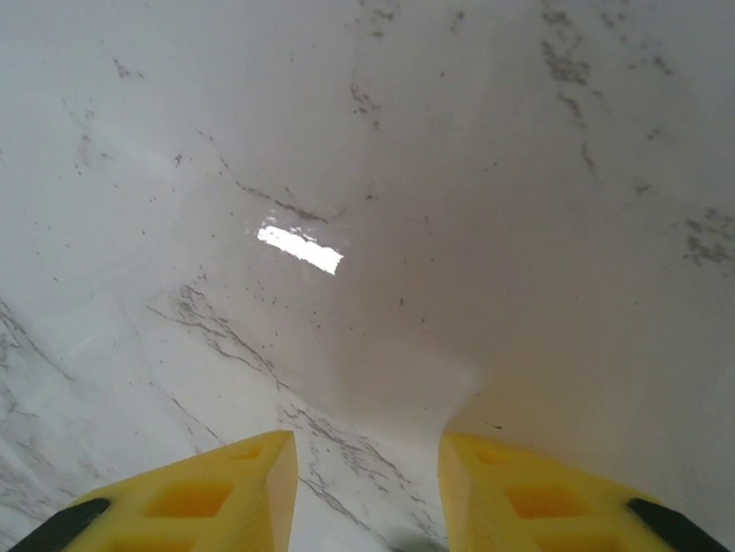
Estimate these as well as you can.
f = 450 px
From the camera's point of view, which is nearer: pixel <239, 265> or pixel <467, 81>?
=> Pixel <467, 81>.
Camera-to-pixel <657, 490> range in inches?
=> About 3.0 inches.
Measured from the camera, is pixel <351, 435> farther than pixel <691, 376>? Reply YES or NO.
=> YES.
How far into the scene is pixel <682, 504>, counting from the camera in inches?
=> About 3.0 inches.
what is distance of pixel <270, 228> to the camera
In inches, please.
=> About 3.3 inches.
